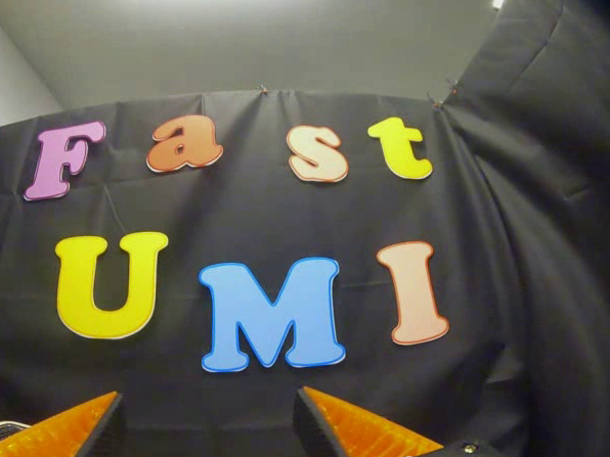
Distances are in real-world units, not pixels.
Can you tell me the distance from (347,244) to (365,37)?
7.676 ft

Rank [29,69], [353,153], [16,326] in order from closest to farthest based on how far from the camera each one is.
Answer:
[16,326] → [353,153] → [29,69]

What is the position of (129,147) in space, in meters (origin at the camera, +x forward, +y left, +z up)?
(0.943, 0.556, 0.321)

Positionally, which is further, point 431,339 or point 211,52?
point 211,52

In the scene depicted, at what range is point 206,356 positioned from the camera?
69.9cm

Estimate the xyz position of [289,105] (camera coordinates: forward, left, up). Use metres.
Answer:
(1.164, 0.031, 0.521)

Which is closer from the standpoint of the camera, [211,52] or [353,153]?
[353,153]

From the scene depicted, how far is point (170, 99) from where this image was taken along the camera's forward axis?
1092 mm

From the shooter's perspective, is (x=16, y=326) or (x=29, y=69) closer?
(x=16, y=326)

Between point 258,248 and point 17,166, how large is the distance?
2.834ft

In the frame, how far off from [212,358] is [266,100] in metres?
1.017

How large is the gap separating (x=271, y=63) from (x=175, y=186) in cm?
211.2

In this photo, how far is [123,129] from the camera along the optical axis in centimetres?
98.2

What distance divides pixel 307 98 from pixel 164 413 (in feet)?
4.193

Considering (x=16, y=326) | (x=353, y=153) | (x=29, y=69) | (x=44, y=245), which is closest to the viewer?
(x=16, y=326)

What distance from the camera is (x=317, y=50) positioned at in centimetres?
237.4

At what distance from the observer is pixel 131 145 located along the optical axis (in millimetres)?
949

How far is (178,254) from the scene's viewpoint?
802 millimetres

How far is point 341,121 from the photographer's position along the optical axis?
1.159 meters

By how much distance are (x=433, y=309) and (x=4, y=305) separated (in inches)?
46.60

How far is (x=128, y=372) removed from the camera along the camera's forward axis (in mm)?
634

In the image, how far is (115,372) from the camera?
62.3cm

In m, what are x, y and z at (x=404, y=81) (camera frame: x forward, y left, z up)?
(2.748, -1.051, 1.556)
